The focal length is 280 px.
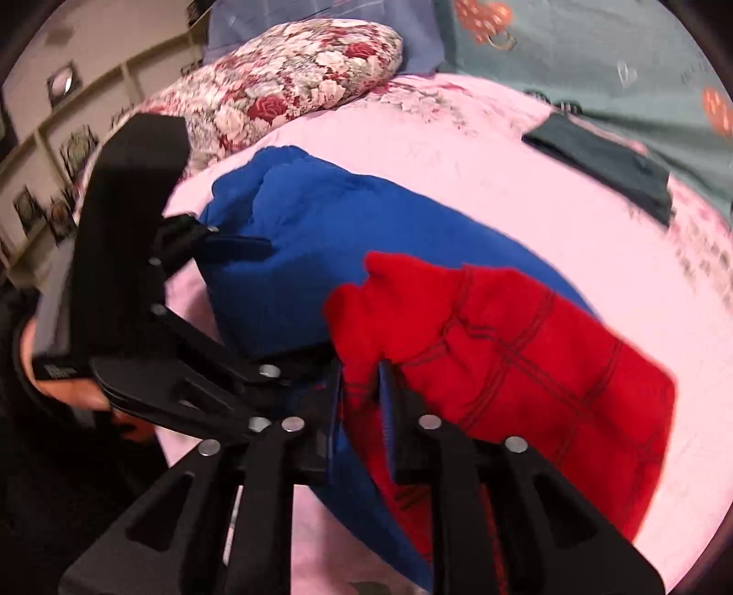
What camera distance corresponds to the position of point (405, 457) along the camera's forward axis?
68 mm

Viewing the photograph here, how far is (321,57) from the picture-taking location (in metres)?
0.436

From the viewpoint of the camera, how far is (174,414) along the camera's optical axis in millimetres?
79

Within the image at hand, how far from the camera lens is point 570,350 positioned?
11.1 cm

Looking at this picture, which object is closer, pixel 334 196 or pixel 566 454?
pixel 566 454

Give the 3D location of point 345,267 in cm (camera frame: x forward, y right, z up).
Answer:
(18.7, -1.1, 2.0)

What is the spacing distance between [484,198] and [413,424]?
0.251m

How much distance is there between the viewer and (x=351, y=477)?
0.114 meters

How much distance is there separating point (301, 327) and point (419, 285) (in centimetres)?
7.6

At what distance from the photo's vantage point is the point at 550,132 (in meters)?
0.308

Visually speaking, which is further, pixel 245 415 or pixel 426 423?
pixel 245 415

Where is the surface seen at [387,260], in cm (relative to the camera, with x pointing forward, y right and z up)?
(13.6, 1.2, 1.8)

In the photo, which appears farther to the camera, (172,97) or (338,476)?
(172,97)

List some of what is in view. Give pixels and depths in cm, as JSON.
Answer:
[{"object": "red garment", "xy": [526, 347], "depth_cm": 11.8}, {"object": "blue pants", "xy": [320, 238], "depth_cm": 20.5}]

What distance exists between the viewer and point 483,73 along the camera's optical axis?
1.568ft

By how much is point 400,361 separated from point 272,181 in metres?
0.192

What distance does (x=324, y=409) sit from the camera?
0.086 m

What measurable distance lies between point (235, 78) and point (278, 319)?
0.598 metres
